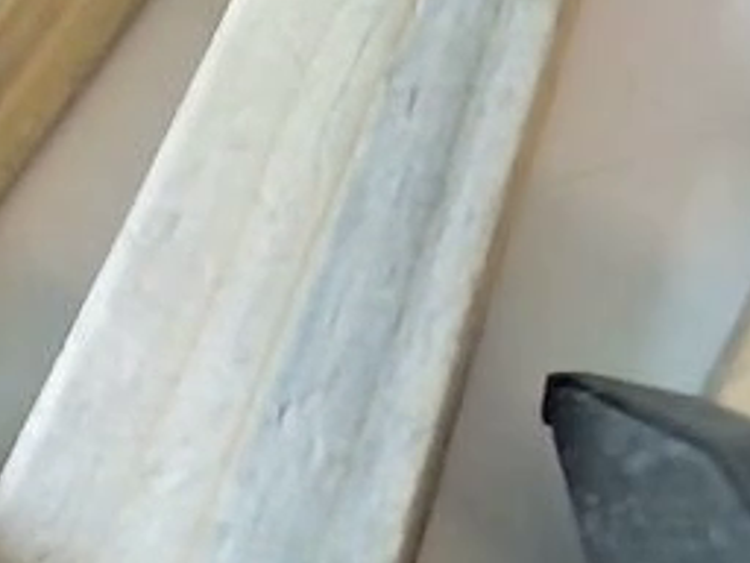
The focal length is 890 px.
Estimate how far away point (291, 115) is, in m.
0.106
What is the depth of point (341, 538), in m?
0.085
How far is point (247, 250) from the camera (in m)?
0.100
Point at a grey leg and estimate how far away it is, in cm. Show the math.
Position in the image: (303, 329)
Endpoints: (155, 158), (485, 261)
Apparent size = √((485 - 155)² + (261 - 158)²) = 346 px
Physical size ≈ 4.0 cm
Distance = focal length × physical size / apparent size = 890 × 4.0 / 346 = 10.3 cm
